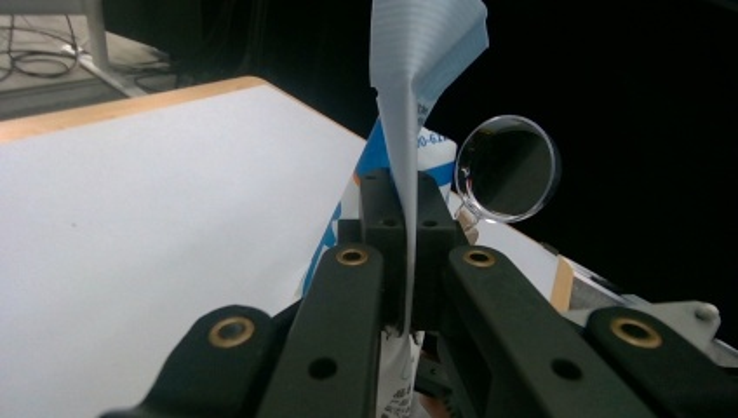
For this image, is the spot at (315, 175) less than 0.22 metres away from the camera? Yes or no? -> No
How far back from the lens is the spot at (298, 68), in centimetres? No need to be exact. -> Approximately 147 centimetres
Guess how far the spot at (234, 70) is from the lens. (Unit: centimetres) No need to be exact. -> Approximately 169 centimetres
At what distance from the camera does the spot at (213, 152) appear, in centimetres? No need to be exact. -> Approximately 43 centimetres
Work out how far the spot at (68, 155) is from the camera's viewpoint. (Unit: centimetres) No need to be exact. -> Approximately 36 centimetres
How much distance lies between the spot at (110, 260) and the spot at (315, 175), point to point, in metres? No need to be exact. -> Approximately 0.23 metres
